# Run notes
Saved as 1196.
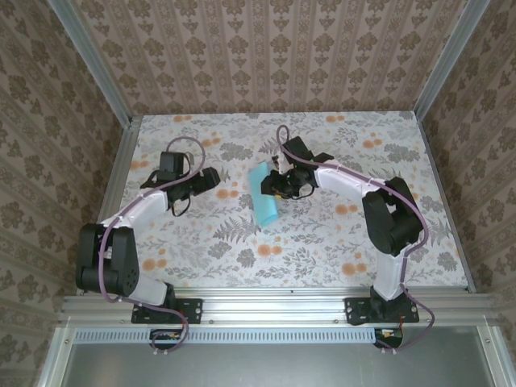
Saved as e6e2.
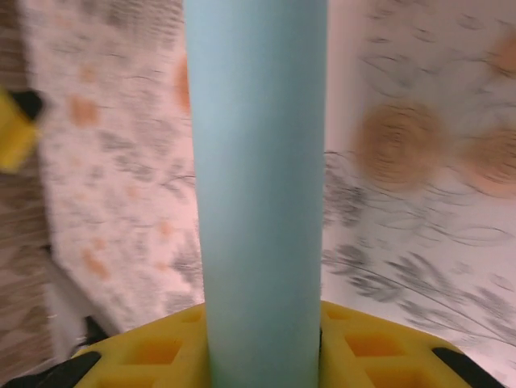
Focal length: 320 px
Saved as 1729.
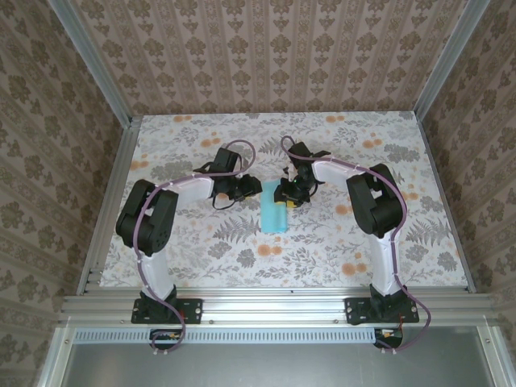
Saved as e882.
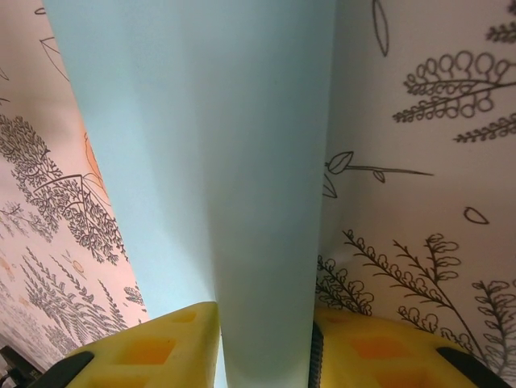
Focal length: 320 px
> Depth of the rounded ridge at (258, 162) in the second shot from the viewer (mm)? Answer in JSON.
{"value_mm": 53}
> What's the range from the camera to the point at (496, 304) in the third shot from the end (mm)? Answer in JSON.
{"value_mm": 129}
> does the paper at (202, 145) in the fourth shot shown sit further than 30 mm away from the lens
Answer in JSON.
{"value": true}
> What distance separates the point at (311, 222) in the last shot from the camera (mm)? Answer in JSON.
{"value_mm": 70}
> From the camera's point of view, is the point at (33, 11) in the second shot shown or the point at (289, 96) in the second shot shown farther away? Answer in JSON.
{"value": "point at (33, 11) in the second shot shown"}
